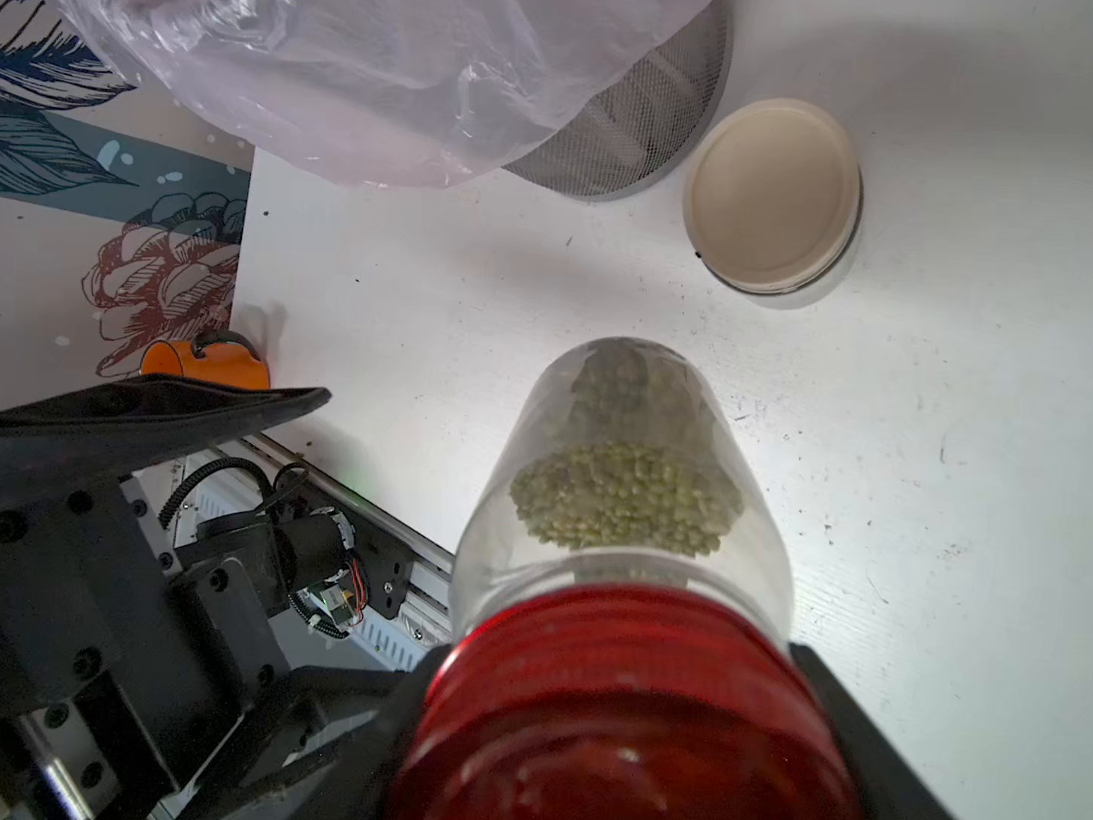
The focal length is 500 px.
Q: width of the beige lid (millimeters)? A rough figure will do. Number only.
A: 78
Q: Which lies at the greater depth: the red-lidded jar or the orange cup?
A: orange cup
